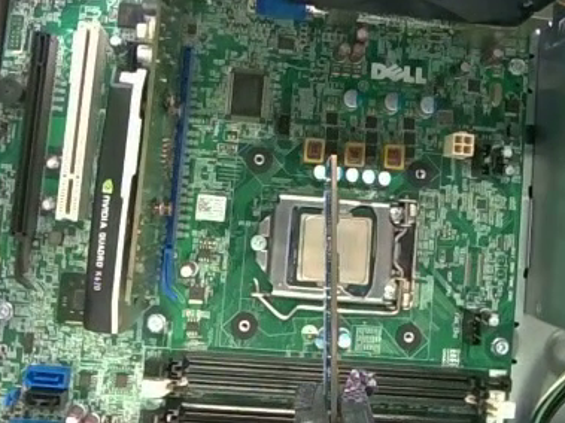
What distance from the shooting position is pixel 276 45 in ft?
0.88

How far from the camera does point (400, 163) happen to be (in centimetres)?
26.5

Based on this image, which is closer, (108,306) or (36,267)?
(108,306)

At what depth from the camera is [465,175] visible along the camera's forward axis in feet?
0.90

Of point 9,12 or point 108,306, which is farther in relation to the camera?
point 9,12

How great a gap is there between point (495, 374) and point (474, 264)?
5.1 cm

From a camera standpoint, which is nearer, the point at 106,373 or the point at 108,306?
the point at 108,306

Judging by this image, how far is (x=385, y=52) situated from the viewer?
0.27 metres

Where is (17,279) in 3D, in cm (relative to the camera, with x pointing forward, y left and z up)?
(26.1, 11.6, -2.9)

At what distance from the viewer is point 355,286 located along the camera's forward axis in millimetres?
266

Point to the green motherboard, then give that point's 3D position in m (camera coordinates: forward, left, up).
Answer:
(254, 139), at (0.269, 0.013, 0.033)

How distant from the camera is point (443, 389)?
27.0 centimetres

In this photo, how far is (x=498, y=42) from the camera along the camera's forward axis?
0.27 metres

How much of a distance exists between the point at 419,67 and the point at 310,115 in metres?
0.06

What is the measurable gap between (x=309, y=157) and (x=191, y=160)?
2.09 inches

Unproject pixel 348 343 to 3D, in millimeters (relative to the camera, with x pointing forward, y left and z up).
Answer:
(267, -29, -58)

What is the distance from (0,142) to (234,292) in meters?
0.12

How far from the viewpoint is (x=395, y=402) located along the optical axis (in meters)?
0.27
